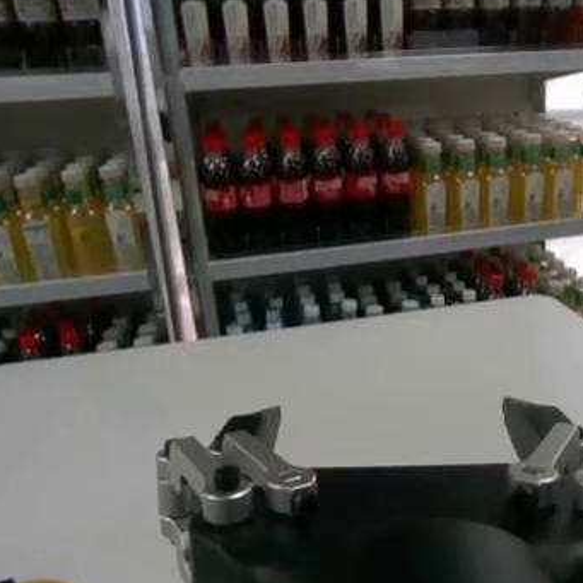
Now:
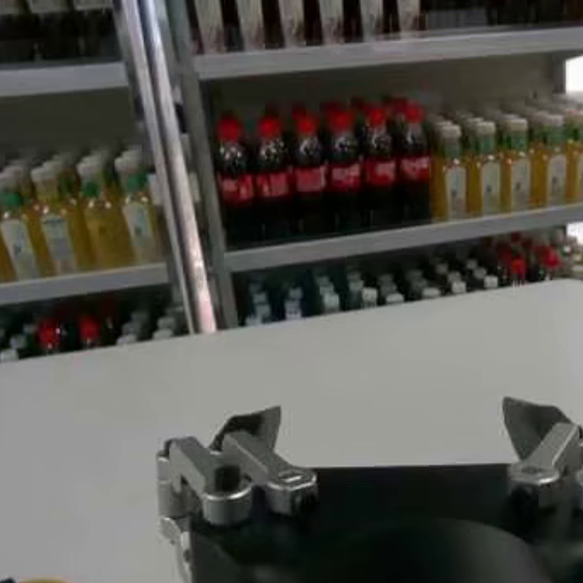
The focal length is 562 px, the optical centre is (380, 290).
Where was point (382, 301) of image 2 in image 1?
[361, 312]
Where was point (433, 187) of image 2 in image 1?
[413, 201]
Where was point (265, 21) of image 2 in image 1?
[251, 36]
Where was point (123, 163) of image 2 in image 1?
[108, 171]
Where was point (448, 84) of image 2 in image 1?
[431, 101]
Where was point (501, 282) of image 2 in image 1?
[479, 296]
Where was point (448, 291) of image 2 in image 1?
[427, 303]
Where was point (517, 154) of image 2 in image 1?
[496, 171]
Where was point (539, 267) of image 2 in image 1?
[516, 281]
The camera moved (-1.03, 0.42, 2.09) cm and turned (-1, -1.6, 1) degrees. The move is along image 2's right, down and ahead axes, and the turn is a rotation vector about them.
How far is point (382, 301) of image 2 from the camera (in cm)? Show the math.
Same point in image 1: (361, 312)
Lens distortion: small
Corrected for the turn = (361, 312) rotated by (1, 1.6, -1) degrees = (377, 302)
Shift in x = 377 − 382 = -5 px, too small to triangulate
Depth by eye ≈ 123.8 cm
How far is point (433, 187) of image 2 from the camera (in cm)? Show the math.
Same point in image 1: (413, 201)
Lens distortion: small
Corrected for the turn = (413, 201) rotated by (1, 1.6, -1) degrees = (427, 190)
Shift in x = 427 − 433 = -6 px, too small to triangulate
Depth by eye ≈ 117.5 cm
